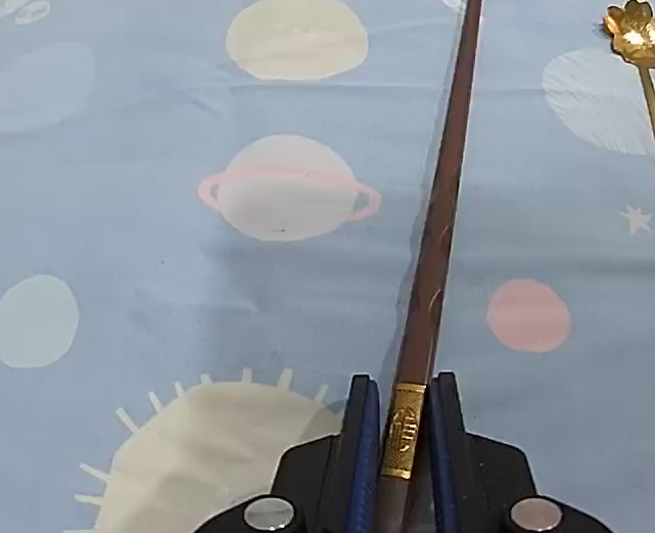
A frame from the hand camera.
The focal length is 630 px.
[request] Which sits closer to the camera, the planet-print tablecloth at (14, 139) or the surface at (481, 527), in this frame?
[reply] The surface at (481, 527)
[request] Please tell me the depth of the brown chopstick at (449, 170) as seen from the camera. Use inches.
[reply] 6.4 in
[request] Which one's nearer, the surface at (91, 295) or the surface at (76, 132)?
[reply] The surface at (91, 295)
